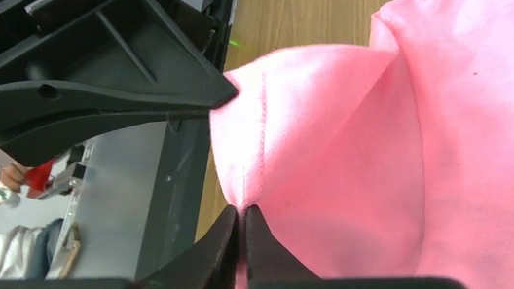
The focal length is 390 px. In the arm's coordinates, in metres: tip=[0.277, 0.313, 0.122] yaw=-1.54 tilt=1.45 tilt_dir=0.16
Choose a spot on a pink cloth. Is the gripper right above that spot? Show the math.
Pink cloth: at (404, 156)
Where the gripper would land: (242, 214)
Gap right in the picture: about 0.028 m
Gap up in the picture: about 0.048 m
Picture right, in the arm's axes = (cos(yaw), sin(yaw)) = (cos(-1.54), sin(-1.54)) = (0.031, -1.000)
Picture up, in the arm's axes = (-sin(yaw), cos(yaw)) = (1.000, 0.031)
Move = gap right * picture right + gap up * picture up = 0.028 * (0.031, -1.000) + 0.048 * (1.000, 0.031) = (0.049, -0.027) m
Target = tip + move = (0.277, 0.313) + (0.049, -0.027) = (0.326, 0.286) m
Length of the move = sqrt(0.049^2 + (-0.027)^2) = 0.056 m
Lined up (within 0.02 m)? 0.056 >= 0.02, so no
